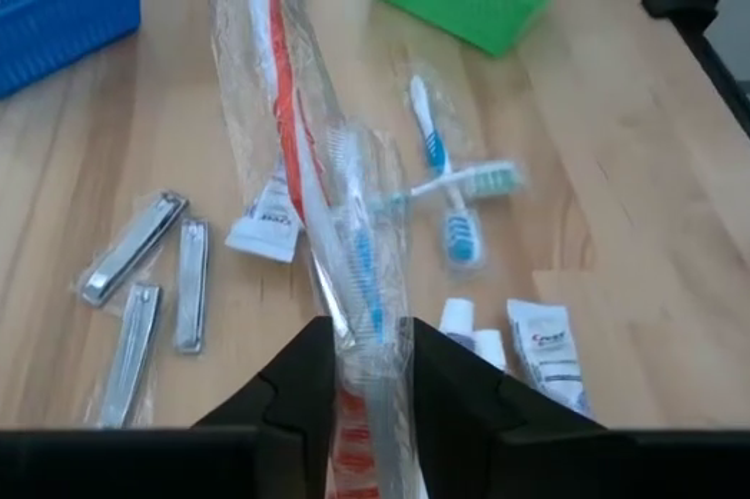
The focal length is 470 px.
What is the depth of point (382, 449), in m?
0.093
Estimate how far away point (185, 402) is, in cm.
23.0
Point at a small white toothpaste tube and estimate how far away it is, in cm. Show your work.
Pixel: (543, 335)
Opposite edges: (524, 364), (576, 352)
Apparent span = sqrt((576 - 524)^2 + (364 - 352)^2) = 53 px
True span ≈ 2.8 cm
Distance = focal length * true span / apparent span = 470 * 2.8 / 53 = 24.8 cm
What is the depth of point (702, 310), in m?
0.268
